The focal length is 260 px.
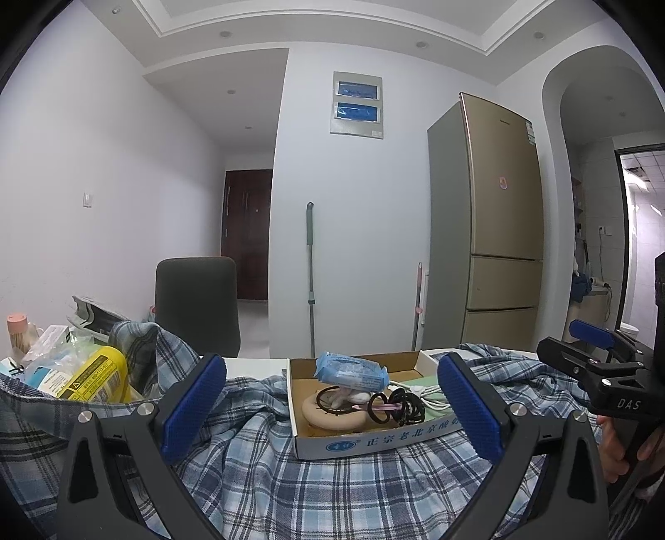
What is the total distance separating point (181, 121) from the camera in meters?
2.044

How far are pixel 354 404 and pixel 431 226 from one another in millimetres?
1393

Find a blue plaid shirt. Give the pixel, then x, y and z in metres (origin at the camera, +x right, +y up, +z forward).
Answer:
(316, 490), at (-0.016, -0.204, 0.185)

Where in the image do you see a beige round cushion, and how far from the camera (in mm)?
[334,417], 256 mm

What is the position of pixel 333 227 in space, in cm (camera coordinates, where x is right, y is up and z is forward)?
(1.0, 30.0, 144.2)

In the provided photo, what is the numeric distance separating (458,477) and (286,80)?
1.924 metres

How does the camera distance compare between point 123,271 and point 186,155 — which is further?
point 186,155

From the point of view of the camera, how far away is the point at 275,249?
143.0cm

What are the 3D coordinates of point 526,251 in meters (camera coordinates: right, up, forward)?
(0.984, 0.146, 1.014)

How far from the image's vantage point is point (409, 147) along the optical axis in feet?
4.612

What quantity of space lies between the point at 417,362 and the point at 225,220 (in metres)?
4.132

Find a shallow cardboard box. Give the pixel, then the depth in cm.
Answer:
(365,444), 23.5 cm

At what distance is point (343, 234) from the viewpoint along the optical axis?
1.451 m

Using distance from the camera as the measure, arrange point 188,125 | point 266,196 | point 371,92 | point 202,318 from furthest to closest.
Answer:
point 266,196
point 188,125
point 371,92
point 202,318

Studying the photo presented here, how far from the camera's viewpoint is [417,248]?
1.493m

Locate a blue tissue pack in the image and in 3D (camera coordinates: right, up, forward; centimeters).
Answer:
(350, 370), at (2.1, -10.1, 27.3)

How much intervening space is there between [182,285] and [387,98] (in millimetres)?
1627

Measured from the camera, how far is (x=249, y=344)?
8.158 feet

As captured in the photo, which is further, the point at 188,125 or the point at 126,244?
the point at 188,125

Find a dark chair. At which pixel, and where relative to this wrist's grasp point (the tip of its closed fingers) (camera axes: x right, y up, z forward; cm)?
(197, 303), offset (-55.6, -6.2, 81.6)

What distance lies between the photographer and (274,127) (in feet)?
9.307

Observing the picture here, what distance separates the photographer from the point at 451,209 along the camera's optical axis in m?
1.191

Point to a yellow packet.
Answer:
[89, 380]
